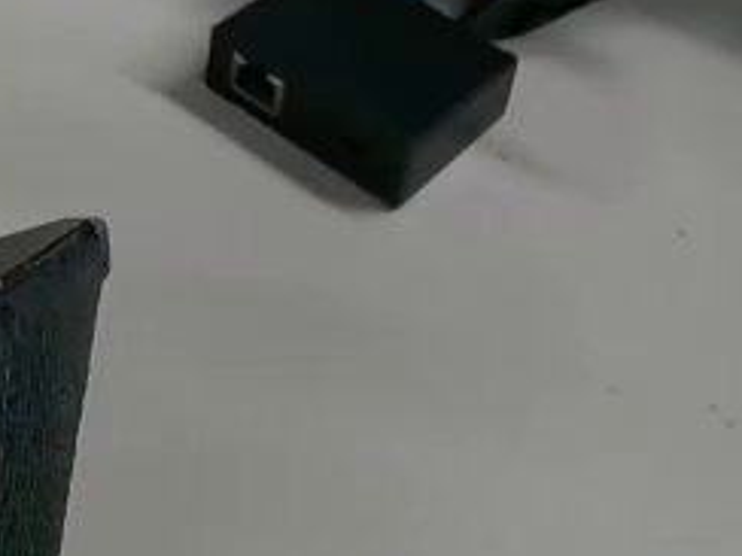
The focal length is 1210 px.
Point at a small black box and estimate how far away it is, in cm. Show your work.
Position in the image: (339, 56)
Endpoints: (250, 5), (469, 142)
Span in pixels = sqrt((469 - 250)^2 + (142 - 5)^2) = 258 px
Real span: about 5.6 cm
Depth = focal length * real span / span in pixels = 1210 * 5.6 / 258 = 26.3 cm
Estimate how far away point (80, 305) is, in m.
0.10
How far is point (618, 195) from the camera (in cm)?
26.2
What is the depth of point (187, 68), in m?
0.27
